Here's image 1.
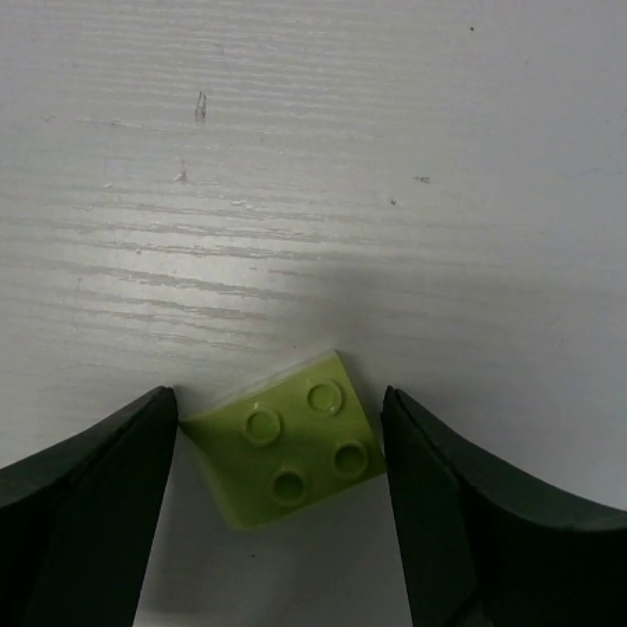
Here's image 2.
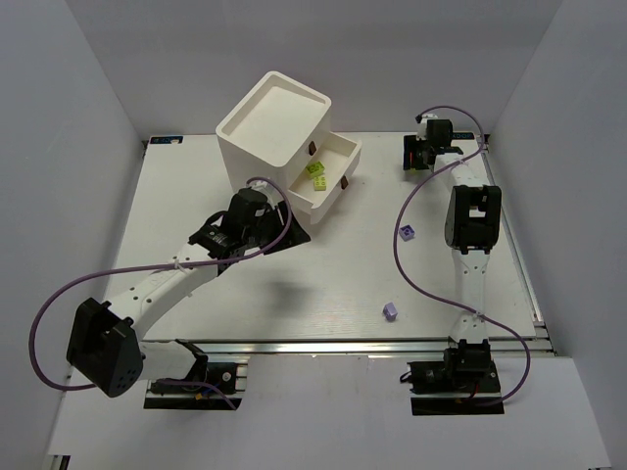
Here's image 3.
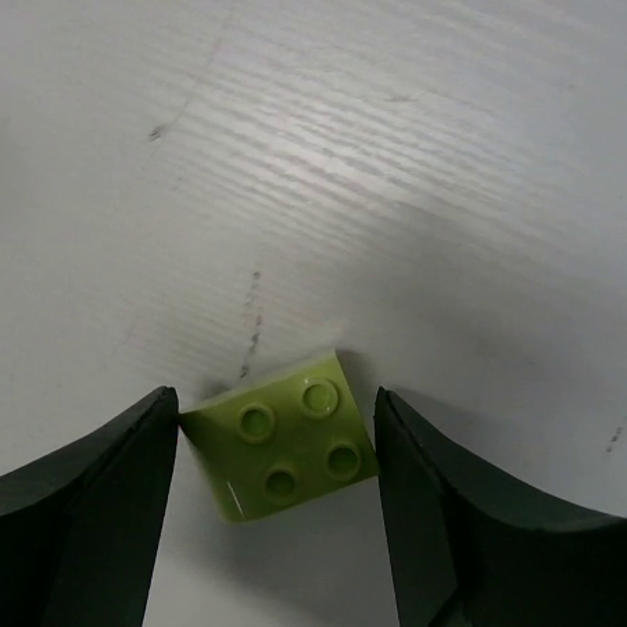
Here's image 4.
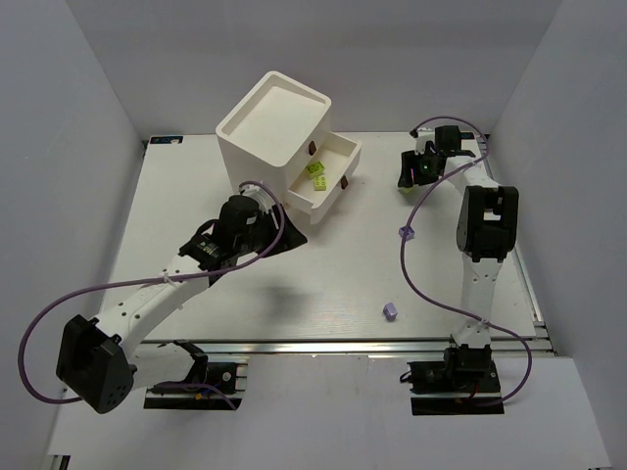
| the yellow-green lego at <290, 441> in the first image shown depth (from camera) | 13 cm. |
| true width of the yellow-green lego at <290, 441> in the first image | 4 cm. |
